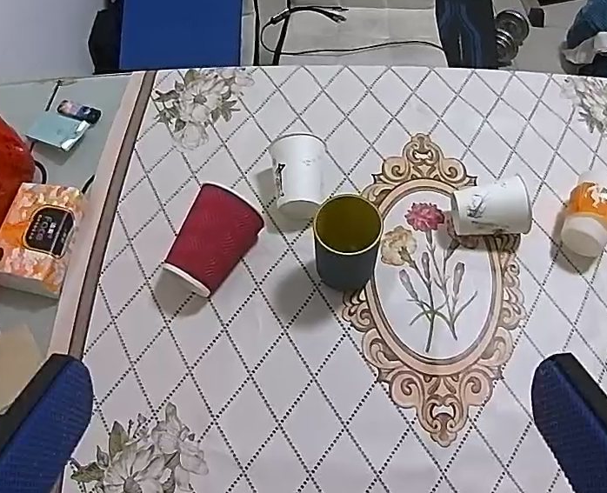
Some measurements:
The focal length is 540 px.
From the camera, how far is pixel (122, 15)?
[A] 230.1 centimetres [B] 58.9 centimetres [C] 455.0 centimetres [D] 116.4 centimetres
D
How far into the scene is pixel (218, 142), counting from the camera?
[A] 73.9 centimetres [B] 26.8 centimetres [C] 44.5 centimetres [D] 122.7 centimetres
A
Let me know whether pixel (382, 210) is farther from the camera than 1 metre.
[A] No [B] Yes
A
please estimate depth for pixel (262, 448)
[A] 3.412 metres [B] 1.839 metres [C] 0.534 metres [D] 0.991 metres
C
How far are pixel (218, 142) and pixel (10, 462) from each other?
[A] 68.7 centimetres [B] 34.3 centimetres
A
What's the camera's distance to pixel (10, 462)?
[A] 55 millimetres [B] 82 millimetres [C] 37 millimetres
B
